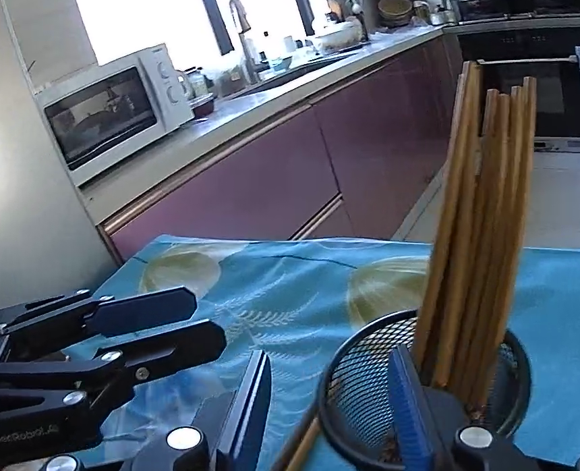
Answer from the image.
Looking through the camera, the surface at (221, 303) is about 42 cm away.
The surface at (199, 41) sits 170 cm from the camera.
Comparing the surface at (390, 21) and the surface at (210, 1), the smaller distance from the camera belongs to the surface at (210, 1).
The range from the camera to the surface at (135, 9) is 143 cm.
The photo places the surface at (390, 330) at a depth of 19 cm.
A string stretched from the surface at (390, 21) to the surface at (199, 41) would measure 141 cm.
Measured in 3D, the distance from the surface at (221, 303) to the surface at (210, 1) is 175 cm.
